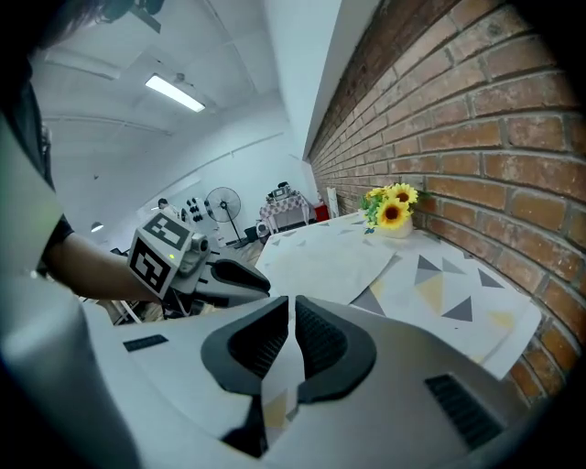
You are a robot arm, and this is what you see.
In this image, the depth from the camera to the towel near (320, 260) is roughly 42.0 cm.
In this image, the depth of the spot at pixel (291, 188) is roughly 303.5 cm.
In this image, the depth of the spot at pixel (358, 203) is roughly 91.1 cm.
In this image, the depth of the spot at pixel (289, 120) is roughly 232.7 cm.
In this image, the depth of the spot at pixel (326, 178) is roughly 170.2 cm.
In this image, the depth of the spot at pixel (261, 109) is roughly 241.0 cm.
